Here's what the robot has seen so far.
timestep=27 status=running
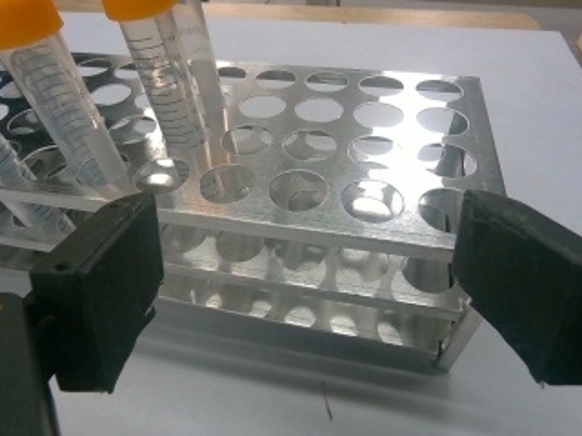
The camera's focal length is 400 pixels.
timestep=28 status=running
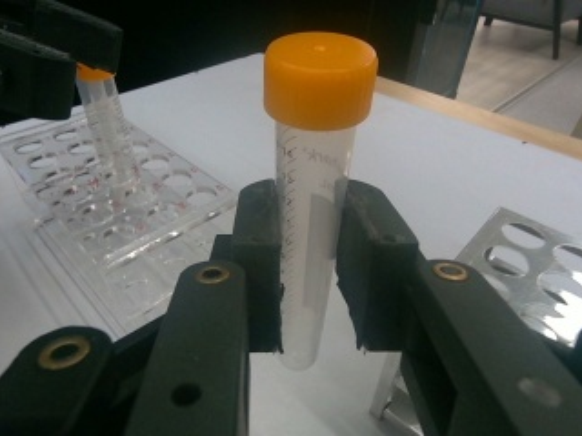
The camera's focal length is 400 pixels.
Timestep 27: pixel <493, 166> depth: 13.2 cm
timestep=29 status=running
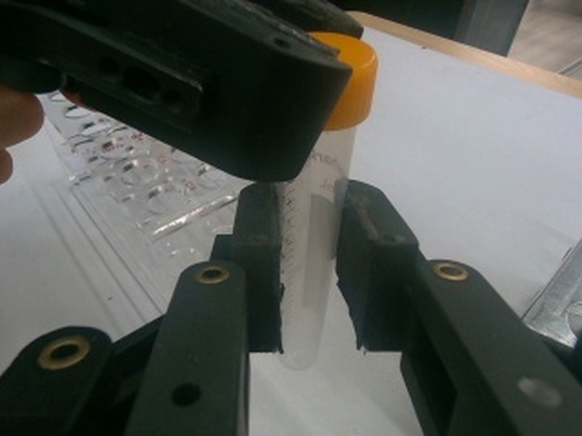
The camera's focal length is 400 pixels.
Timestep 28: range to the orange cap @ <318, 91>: 6.3 cm
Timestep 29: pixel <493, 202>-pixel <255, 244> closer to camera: Pixel <255, 244>
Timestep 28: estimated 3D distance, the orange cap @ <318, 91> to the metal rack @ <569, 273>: 16.3 cm
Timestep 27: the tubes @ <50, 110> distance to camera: 11.2 cm
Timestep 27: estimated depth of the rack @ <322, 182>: 12.9 cm
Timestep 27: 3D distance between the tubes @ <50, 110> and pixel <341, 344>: 13.5 cm
